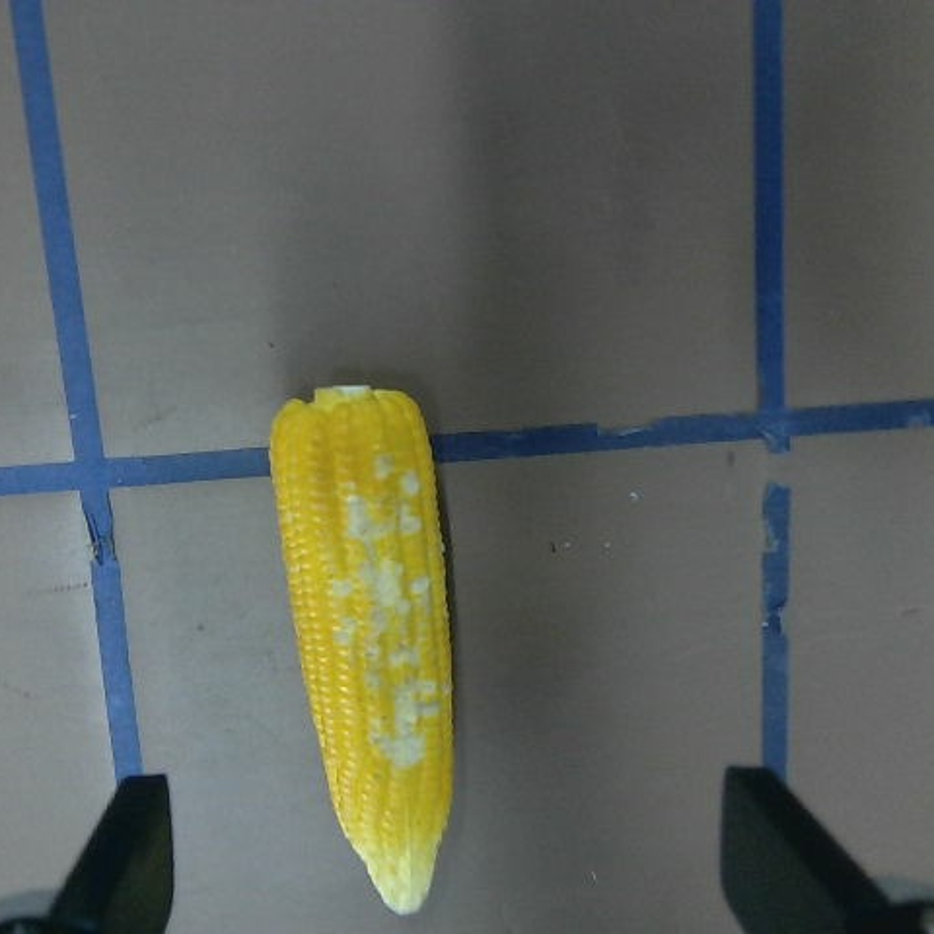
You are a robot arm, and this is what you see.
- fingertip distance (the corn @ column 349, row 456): 12 cm
